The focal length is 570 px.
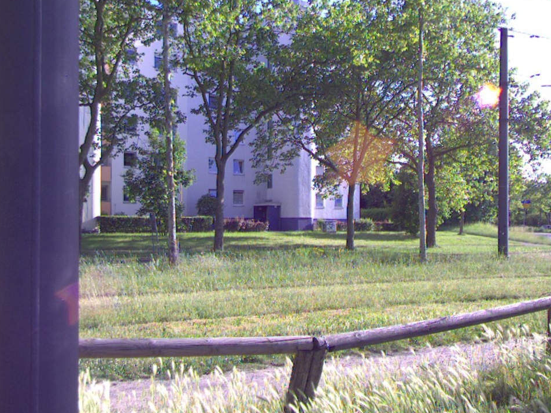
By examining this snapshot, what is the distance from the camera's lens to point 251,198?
5391 cm

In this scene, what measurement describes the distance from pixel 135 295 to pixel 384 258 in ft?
26.0

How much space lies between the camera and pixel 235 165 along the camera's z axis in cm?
5511

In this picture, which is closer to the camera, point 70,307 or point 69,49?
point 69,49

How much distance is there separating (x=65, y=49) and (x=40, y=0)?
21 cm

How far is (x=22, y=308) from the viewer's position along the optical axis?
7.54 m

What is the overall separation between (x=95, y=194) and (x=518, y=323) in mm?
36877

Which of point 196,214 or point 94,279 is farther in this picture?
point 196,214

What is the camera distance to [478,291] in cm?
1088

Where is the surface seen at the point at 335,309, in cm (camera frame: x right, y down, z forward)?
(90, 148, 852)

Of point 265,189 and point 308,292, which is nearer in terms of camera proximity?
point 308,292

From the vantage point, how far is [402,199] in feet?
160

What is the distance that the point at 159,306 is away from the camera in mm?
8323

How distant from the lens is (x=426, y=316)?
7.48 meters

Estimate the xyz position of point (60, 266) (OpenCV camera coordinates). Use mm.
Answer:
(-5080, 1376, 13254)

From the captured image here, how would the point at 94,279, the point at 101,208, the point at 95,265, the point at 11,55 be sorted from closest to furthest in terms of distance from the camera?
the point at 11,55 → the point at 94,279 → the point at 95,265 → the point at 101,208

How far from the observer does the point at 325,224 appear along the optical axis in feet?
156

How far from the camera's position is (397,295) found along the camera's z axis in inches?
391

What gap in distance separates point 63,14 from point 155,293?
8649 mm

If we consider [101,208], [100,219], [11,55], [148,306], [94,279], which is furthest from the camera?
[101,208]

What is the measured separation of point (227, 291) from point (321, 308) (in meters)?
2.13

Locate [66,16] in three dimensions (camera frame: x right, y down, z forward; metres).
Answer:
(-0.73, -0.63, 1.95)

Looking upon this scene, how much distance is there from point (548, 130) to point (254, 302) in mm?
29404
